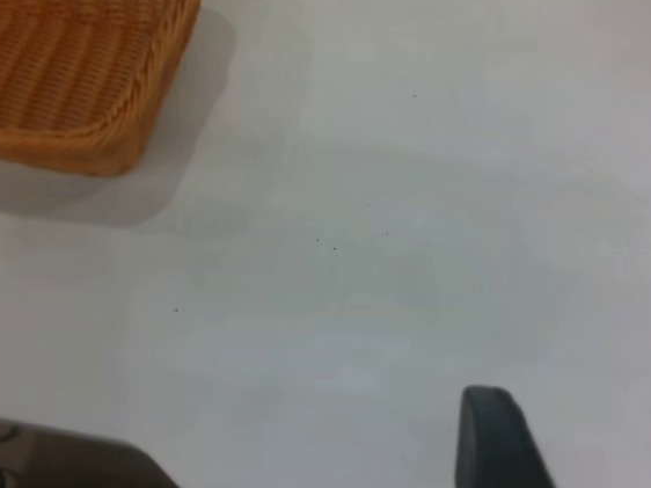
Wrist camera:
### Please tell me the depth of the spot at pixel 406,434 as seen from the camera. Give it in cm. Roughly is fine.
I'd estimate 41 centimetres.

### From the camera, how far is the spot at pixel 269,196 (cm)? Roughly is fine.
It's about 48 centimetres away.

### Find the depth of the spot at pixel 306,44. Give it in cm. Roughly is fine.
Roughly 54 centimetres.

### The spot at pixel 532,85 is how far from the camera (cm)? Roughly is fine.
It's 52 centimetres away.

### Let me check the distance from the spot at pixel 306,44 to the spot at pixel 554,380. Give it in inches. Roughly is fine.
12 inches or so.

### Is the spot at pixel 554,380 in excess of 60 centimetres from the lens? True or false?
false

